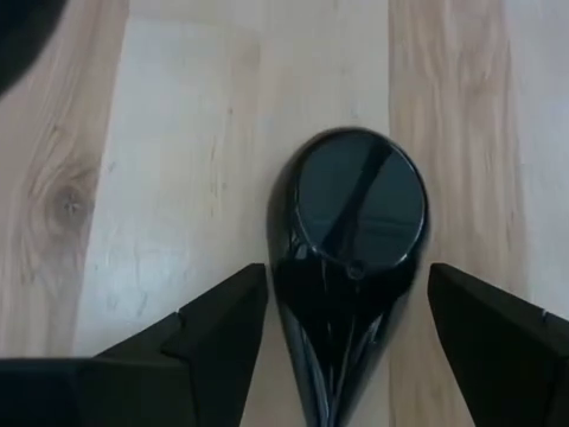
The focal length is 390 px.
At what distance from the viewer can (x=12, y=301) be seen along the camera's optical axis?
10.8 centimetres

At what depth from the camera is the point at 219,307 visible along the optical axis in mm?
78

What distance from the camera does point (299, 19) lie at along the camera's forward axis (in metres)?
0.131

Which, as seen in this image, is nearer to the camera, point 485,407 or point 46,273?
point 485,407

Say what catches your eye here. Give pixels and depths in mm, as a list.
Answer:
- glossy black teardrop mini plate [360, 203]: 105 mm

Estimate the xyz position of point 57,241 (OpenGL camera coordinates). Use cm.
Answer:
(-6.3, -0.8, -11.2)

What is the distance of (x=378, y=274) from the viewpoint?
100 mm

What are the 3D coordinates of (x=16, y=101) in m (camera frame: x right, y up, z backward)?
(-0.080, 0.033, -0.120)

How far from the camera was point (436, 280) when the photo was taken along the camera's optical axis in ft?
0.321

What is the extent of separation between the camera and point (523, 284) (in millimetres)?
116

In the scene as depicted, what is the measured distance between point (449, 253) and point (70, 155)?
0.118 meters

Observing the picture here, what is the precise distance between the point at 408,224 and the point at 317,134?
1.57 inches

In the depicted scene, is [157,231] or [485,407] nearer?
[485,407]

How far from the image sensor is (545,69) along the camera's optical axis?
13.3 cm

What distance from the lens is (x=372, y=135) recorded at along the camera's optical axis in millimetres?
112

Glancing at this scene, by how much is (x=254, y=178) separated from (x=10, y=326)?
77 mm

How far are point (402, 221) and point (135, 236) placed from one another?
0.076m

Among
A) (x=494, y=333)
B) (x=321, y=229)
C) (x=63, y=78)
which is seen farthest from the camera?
(x=63, y=78)
